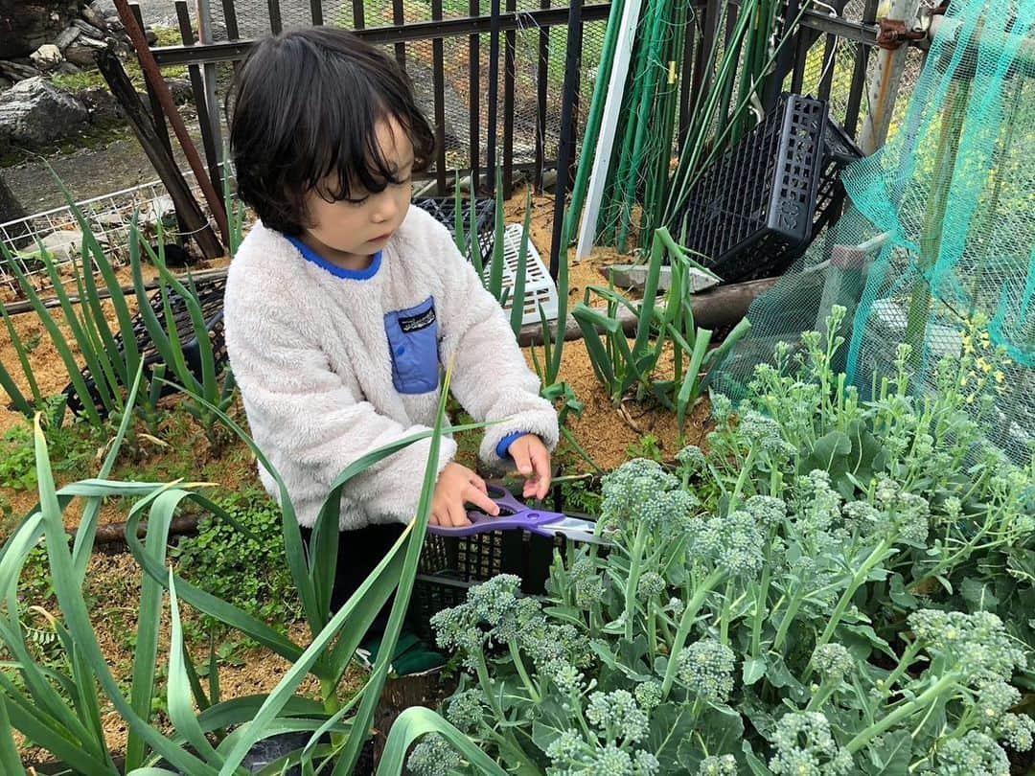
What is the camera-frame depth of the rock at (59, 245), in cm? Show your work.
Opposite edges: (41, 241), (82, 241)
Real span across the line of sight ≈ 15.2 cm
Apparent span = 82 - 41 = 41 px
Focal length ≈ 820 px
Depth = focal length × real span / apparent span = 820 × 15.2 / 41 = 304.0 cm
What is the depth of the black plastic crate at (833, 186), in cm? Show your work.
Opposite edges: (831, 117), (814, 241)
Real span across the line of sight ≈ 38.4 cm
Apparent span = √((831 - 814)² + (241 - 117)²) = 125 px
Depth = focal length × real span / apparent span = 820 × 38.4 / 125 = 251.9 cm
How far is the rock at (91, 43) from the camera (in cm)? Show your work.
Opposite edges: (78, 39), (107, 46)
Real span across the line of sight ≈ 19.3 cm
Apparent span = √((107 - 78)² + (46 - 39)²) = 30 px
Depth = focal length × real span / apparent span = 820 × 19.3 / 30 = 527.5 cm
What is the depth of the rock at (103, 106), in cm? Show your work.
Opposite edges: (90, 86), (111, 125)
Real span across the line of sight ≈ 25.0 cm
Apparent span = √((111 - 90)² + (125 - 86)²) = 44 px
Depth = focal length × real span / apparent span = 820 × 25.0 / 44 = 465.9 cm
